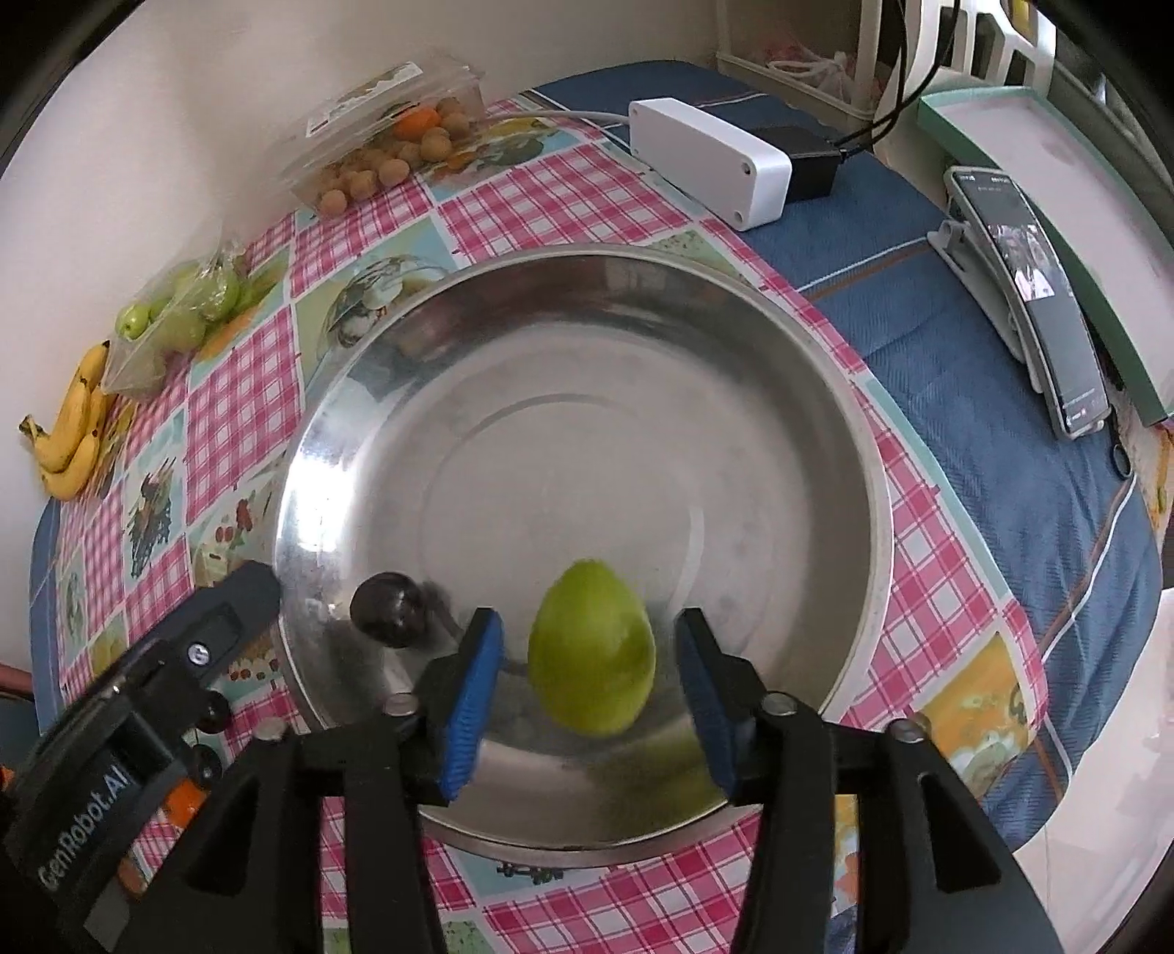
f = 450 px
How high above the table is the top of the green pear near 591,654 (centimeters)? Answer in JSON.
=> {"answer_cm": 4}
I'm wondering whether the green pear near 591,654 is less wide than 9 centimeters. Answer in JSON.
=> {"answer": true}
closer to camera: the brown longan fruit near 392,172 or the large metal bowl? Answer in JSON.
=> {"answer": "large metal bowl"}
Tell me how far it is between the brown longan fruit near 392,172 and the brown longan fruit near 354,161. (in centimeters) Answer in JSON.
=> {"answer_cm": 3}
